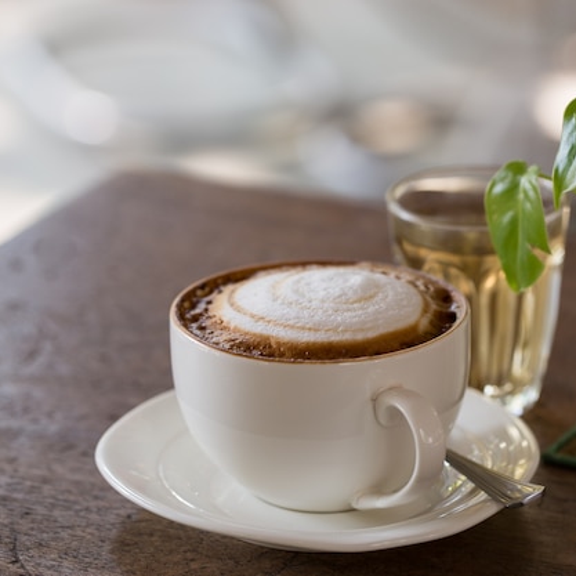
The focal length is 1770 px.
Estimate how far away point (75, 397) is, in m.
0.716
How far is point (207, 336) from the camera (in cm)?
58.6
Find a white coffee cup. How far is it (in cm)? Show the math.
Pixel: (325, 412)
Edges: (178, 401), (455, 420)
Apparent span = sqrt((455 - 178)**2 + (420 - 401)**2) = 278 px
True span ~ 9.0 cm
Depth = focal length * true span / apparent span = 1770 * 9.0 / 278 = 57.3 cm
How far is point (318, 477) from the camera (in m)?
0.583
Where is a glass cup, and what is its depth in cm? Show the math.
Pixel: (480, 276)
Edges: (427, 171), (538, 398)
Apparent span = sqrt((538 - 427)**2 + (398 - 171)**2) = 253 px
True span ~ 10.1 cm
Depth = focal length * true span / apparent span = 1770 * 10.1 / 253 = 70.7 cm
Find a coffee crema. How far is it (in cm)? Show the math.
Pixel: (318, 310)
Edges: (177, 312), (456, 307)
Apparent span = sqrt((456 - 177)**2 + (312 - 307)**2) = 279 px
True span ~ 9.3 cm
Depth = focal length * true span / apparent span = 1770 * 9.3 / 279 = 59.0 cm
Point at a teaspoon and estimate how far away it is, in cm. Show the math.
Pixel: (496, 482)
Edges: (445, 459), (533, 500)
Apparent span = sqrt((533 - 445)**2 + (500 - 459)**2) = 97 px
True span ~ 3.3 cm
Depth = focal length * true span / apparent span = 1770 * 3.3 / 97 = 60.2 cm
